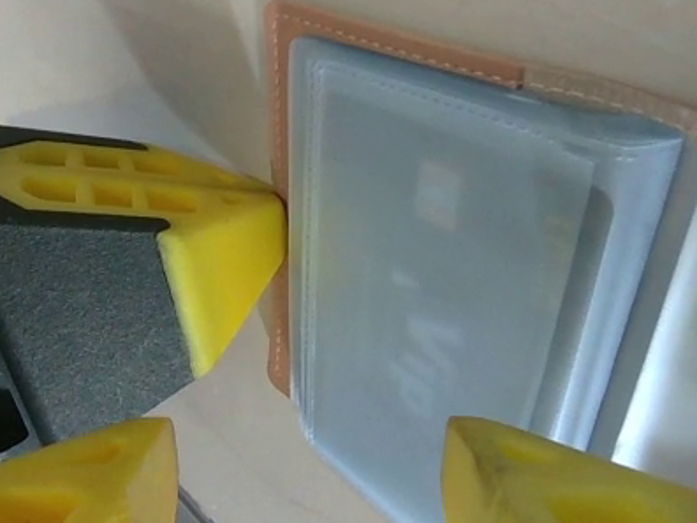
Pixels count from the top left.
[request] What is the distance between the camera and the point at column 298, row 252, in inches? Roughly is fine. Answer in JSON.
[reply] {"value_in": 6}
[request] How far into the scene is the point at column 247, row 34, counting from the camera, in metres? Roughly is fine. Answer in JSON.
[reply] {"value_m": 0.15}
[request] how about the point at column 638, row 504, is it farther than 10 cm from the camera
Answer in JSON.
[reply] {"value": false}
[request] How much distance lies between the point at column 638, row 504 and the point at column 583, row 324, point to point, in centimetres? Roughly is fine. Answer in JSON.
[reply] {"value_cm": 3}
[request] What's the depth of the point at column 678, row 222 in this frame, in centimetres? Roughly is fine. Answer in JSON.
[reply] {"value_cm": 9}
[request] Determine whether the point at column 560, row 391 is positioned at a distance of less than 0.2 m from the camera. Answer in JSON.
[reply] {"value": true}
